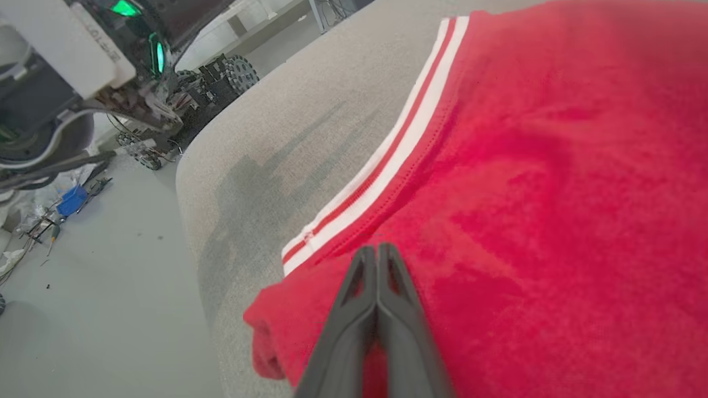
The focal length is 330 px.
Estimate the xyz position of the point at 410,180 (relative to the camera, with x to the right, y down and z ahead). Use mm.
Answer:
(26, -9, 152)

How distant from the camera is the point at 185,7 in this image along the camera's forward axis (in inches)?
6.33

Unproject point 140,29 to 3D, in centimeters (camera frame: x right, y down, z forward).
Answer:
(-9.7, -7.7, 15.9)

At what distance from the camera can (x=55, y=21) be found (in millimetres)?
141

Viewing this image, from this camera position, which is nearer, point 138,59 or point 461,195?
point 461,195

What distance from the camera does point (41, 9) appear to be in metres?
0.139

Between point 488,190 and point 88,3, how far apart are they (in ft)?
0.630

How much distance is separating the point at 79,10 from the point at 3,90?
4.8cm

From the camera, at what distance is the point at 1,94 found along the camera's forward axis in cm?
14.6

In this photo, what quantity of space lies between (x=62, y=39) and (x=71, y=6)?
1.8cm

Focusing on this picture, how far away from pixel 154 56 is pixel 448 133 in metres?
0.141

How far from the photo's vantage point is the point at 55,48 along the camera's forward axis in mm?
141

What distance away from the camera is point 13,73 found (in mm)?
147

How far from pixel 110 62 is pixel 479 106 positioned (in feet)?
0.529

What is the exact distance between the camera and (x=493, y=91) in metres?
0.153

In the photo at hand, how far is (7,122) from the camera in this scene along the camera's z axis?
14.8cm

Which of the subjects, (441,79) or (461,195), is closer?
(461,195)

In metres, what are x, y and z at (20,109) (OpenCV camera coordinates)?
(-0.147, -0.039, 0.150)

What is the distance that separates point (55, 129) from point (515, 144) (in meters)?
0.207

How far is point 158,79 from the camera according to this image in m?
0.163
